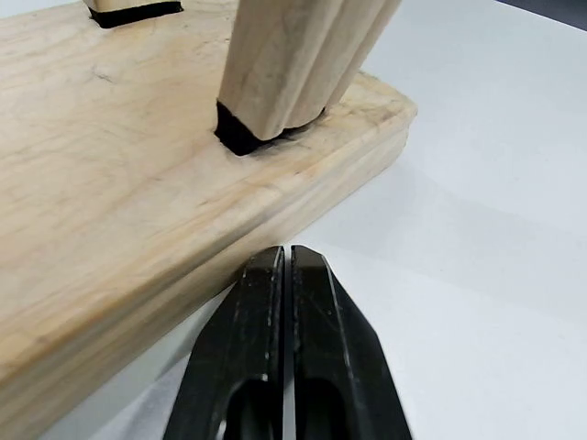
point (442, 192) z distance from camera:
119 mm.
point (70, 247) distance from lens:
66 mm.
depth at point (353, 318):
64 mm.
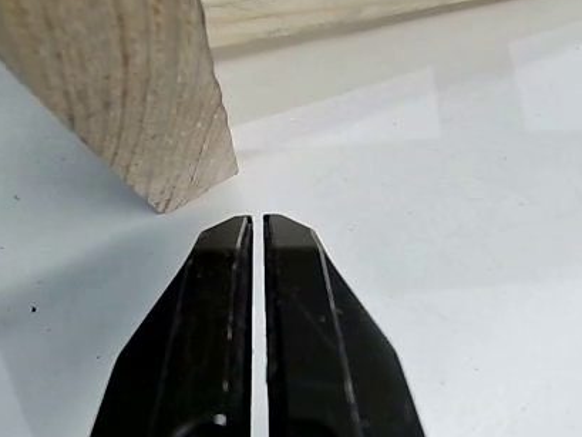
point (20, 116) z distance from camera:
114 mm.
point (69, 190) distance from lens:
111 mm.
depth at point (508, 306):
122 mm.
